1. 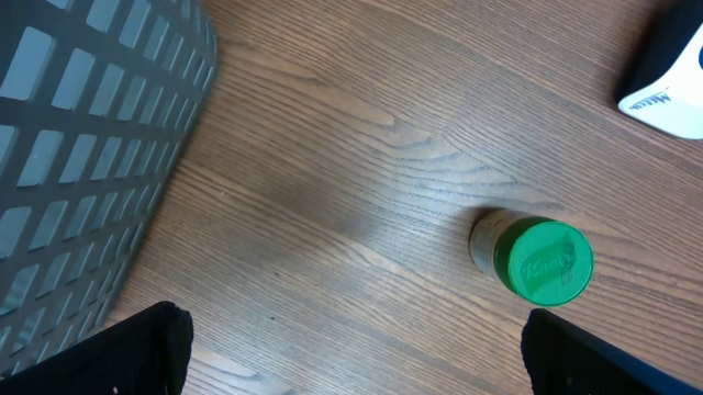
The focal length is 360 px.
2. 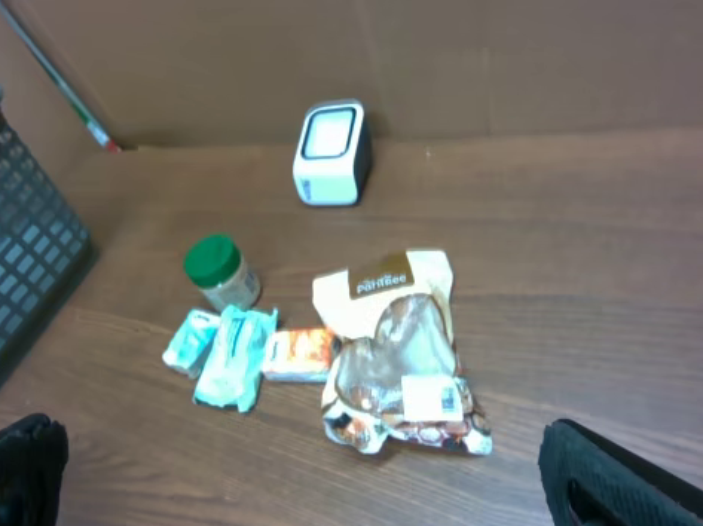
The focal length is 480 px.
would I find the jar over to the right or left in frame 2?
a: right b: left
b
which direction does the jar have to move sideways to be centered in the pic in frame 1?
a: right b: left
b
